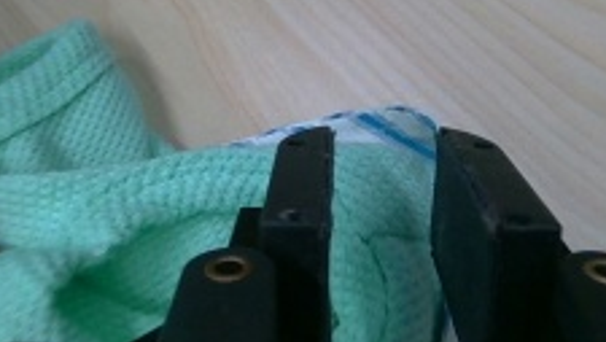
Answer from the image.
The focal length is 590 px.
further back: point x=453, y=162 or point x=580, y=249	Point x=580, y=249.
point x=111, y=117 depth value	17.4 centimetres.
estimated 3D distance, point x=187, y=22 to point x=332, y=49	5.5 centimetres.
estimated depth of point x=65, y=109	16.8 centimetres.
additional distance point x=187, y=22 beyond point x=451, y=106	2.7 centimetres.
